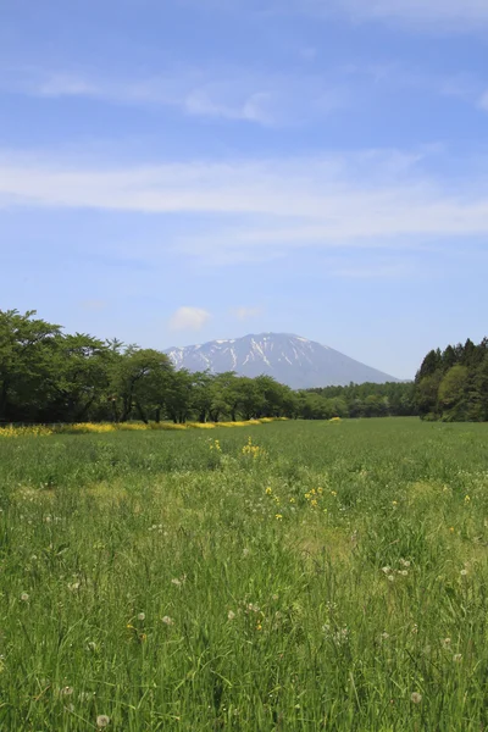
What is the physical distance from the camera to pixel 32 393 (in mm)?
49250

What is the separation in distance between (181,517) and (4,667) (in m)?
4.39

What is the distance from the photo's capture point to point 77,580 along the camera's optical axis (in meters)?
4.09

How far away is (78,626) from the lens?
10.5 feet

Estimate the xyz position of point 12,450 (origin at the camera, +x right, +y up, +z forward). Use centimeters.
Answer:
(-840, -308, 1805)

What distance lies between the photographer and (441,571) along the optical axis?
185 inches

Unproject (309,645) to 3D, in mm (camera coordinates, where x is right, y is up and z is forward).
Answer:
(399, -1710, 3033)

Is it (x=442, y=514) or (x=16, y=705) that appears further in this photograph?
(x=442, y=514)

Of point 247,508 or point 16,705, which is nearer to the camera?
point 16,705

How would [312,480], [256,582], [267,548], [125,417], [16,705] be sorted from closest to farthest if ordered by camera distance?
[16,705] → [256,582] → [267,548] → [312,480] → [125,417]

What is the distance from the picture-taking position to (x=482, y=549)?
19.2 ft

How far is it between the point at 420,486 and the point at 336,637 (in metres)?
8.60

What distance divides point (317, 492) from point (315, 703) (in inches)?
277

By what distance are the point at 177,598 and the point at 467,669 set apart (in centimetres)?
196

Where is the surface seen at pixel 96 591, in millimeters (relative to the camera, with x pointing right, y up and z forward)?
(-1102, -1687, 3723)

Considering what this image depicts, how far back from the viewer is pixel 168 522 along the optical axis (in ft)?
22.5

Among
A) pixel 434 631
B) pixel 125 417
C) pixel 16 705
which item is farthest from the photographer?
pixel 125 417

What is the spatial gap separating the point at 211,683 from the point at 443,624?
1.70 m

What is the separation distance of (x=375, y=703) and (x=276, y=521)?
4323 millimetres

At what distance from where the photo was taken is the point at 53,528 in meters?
5.62

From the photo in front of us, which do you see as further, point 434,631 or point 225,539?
point 225,539

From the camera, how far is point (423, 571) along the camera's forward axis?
4559mm

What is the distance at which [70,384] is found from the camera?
53156 mm
